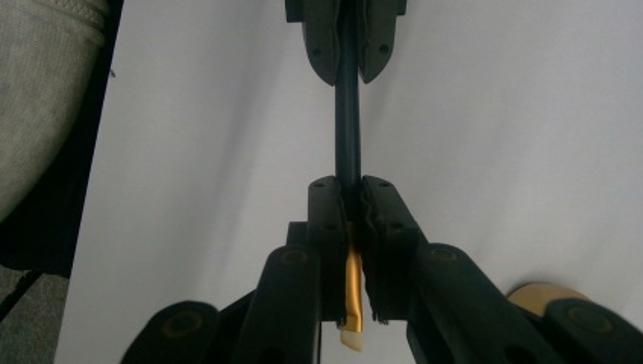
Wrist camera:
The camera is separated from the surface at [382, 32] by 9 cm.
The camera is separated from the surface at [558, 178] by 21 cm.
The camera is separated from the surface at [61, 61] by 21 cm.
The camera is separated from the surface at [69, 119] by 22 cm.
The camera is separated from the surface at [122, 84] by 17 cm.
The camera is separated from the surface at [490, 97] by 19 cm.
